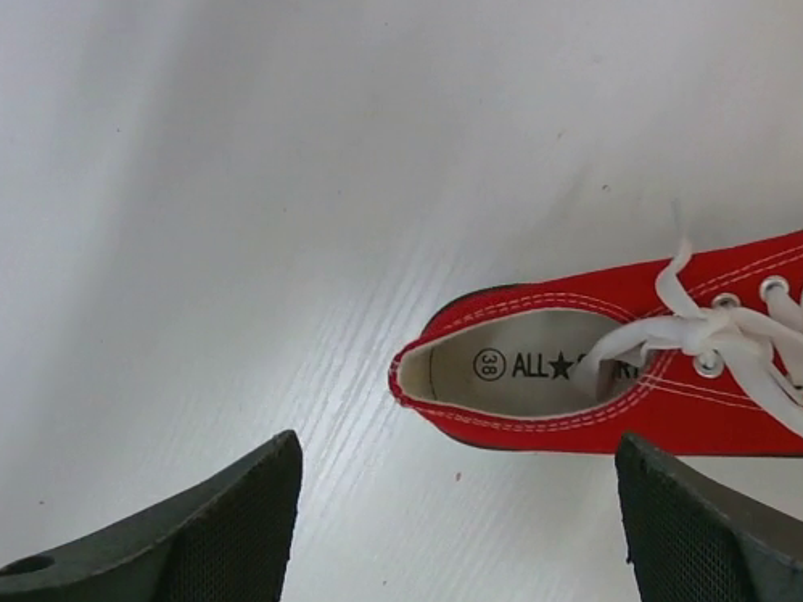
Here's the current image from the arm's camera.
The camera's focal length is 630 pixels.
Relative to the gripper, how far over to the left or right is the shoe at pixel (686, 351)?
72 millimeters right

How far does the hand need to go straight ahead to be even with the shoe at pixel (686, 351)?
Around 48 millimeters

